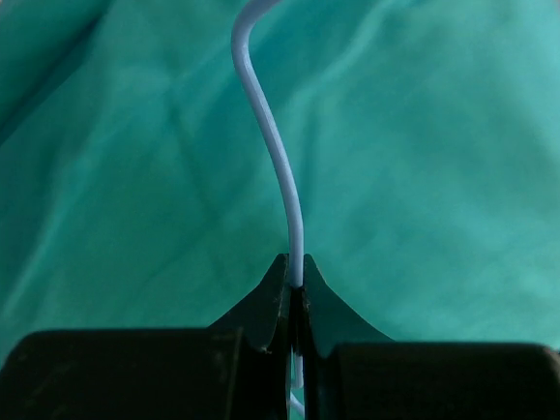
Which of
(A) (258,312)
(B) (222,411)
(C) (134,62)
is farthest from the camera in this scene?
(C) (134,62)

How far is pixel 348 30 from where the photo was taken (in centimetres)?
18.5

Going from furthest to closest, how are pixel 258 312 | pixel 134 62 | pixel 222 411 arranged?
1. pixel 134 62
2. pixel 258 312
3. pixel 222 411

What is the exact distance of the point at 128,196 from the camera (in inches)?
7.41

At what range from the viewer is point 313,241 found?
0.618 feet

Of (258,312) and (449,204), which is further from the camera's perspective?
(449,204)

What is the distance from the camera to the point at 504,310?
0.193 metres

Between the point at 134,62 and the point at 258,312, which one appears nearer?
the point at 258,312

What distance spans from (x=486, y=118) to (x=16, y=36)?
21.9 centimetres

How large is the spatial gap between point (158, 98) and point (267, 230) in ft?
0.267

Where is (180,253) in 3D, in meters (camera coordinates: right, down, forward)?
(-0.049, 0.021, 0.189)

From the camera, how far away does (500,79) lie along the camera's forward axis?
0.190 m

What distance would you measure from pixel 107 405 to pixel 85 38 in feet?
0.612

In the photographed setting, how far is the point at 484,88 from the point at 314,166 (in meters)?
0.097

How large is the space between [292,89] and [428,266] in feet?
0.370

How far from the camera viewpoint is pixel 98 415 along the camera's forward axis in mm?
31

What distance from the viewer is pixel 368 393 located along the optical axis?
30 mm

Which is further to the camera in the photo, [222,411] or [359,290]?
[359,290]

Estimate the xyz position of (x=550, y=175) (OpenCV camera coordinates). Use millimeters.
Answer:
(142, -18, 192)

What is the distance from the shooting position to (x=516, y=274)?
19.4cm

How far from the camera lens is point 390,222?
0.190 metres

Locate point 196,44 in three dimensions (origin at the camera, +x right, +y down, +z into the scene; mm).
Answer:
(-39, -77, 177)

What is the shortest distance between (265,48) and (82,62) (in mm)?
84
